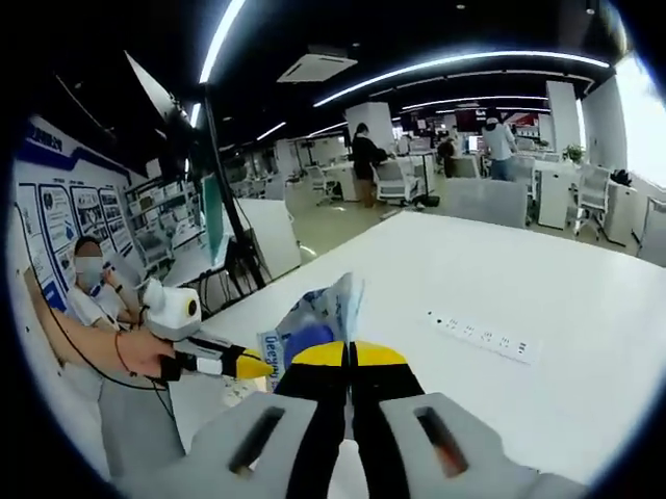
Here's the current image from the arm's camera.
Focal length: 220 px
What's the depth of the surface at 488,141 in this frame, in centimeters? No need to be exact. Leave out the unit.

186

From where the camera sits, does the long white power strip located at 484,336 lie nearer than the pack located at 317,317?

no

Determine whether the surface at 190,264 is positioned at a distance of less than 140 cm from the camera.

yes

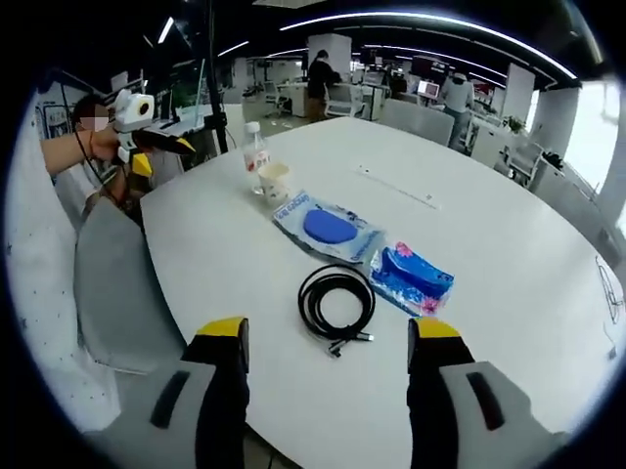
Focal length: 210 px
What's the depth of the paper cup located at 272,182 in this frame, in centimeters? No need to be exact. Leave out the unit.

40

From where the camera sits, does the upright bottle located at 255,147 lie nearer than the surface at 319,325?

no

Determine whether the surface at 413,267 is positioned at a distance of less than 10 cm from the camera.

no

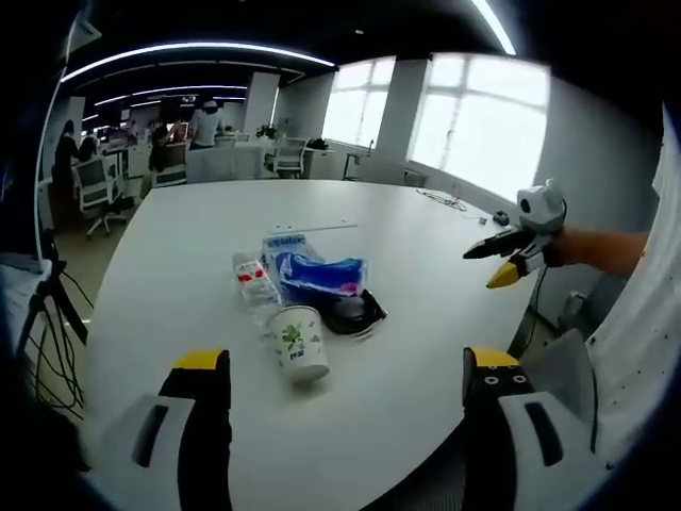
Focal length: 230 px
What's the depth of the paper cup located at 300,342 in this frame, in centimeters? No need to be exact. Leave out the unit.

24

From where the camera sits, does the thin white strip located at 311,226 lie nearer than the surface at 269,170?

yes

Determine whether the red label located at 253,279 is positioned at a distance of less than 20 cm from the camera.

no

